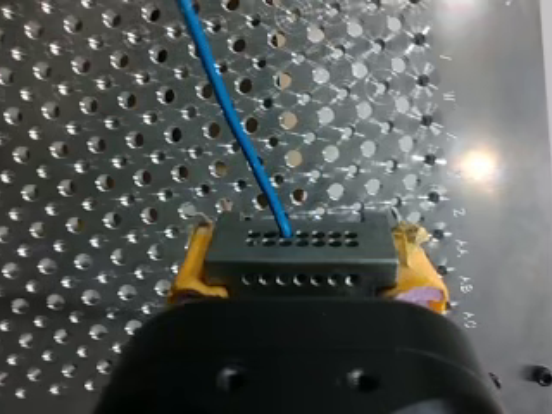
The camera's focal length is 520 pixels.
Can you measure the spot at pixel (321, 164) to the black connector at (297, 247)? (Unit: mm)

about 164 millimetres

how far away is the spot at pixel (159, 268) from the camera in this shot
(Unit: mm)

about 286 millimetres

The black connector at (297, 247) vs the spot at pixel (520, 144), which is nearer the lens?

the black connector at (297, 247)

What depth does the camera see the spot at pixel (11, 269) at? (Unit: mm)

about 293 millimetres

